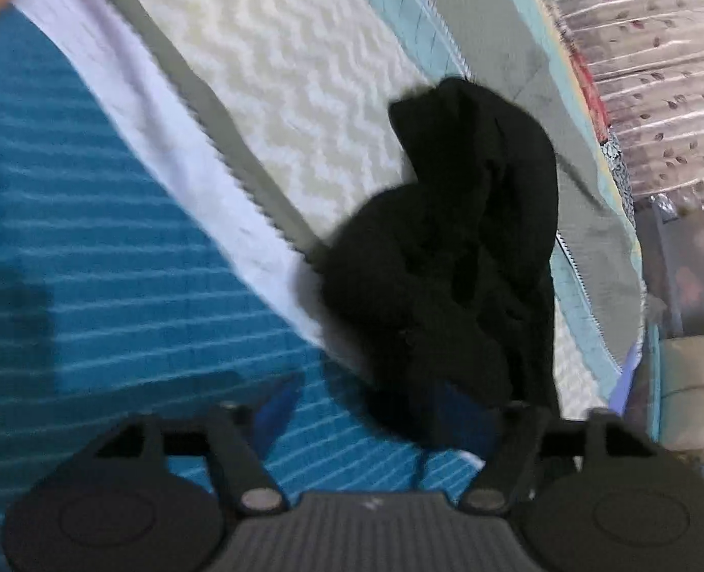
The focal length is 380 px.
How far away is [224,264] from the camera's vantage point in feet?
0.614

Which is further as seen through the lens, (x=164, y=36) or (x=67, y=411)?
(x=164, y=36)

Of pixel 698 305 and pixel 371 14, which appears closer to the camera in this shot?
pixel 371 14

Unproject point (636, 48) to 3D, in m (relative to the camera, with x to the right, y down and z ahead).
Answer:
(0.900, -0.784, 0.775)

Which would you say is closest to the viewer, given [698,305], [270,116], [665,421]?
[270,116]

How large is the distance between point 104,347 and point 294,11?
0.945 feet

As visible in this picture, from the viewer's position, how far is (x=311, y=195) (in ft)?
0.784

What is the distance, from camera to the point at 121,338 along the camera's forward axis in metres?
0.144

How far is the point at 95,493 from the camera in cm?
5.2

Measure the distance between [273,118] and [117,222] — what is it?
12.4cm

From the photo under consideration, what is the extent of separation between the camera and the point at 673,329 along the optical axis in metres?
0.853

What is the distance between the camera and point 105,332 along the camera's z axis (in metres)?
0.139

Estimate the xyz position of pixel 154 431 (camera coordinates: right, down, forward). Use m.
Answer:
(-0.050, 0.036, 0.081)

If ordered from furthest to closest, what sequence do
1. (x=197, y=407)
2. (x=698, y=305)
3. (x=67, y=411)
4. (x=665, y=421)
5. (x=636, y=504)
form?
1. (x=698, y=305)
2. (x=665, y=421)
3. (x=197, y=407)
4. (x=67, y=411)
5. (x=636, y=504)

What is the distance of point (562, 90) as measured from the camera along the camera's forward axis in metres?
0.535

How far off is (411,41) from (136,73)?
0.322 metres

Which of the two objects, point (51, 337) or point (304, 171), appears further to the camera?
point (304, 171)

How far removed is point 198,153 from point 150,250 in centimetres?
5.9

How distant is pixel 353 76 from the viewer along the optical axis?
0.293 meters

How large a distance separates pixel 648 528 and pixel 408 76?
0.414 m

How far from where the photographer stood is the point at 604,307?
0.669 m

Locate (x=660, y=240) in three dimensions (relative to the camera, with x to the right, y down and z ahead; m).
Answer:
(1.136, -0.180, 1.053)

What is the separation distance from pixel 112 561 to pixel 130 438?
1.93 inches
